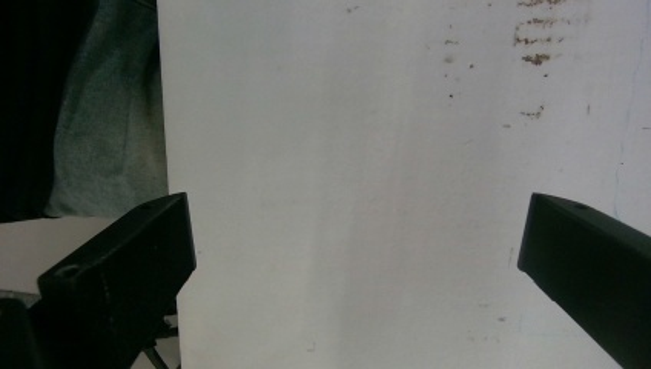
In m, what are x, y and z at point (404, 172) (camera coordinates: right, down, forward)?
(0.053, -0.007, 0.222)

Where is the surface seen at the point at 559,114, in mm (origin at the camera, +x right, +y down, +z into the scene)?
(150, -44, 212)

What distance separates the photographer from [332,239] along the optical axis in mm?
232

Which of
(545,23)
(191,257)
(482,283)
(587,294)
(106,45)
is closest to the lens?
(587,294)

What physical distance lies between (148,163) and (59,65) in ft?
0.35

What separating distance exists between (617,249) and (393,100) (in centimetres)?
16.2

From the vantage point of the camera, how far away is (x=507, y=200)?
0.732ft

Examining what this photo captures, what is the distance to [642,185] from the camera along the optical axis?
0.716 feet

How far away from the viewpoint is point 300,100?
0.22 m

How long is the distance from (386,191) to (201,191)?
4.94 inches

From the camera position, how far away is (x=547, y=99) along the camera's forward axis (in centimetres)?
21.1

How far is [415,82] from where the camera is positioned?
21.2cm

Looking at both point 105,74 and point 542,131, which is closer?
point 542,131

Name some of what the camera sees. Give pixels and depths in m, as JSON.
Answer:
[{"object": "sheet", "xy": [346, 154], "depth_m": 0.221}]

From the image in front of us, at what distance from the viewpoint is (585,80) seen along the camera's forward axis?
20.8cm

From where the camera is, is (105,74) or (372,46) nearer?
(372,46)

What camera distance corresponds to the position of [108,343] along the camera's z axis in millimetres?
63

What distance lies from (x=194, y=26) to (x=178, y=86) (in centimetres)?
3.9
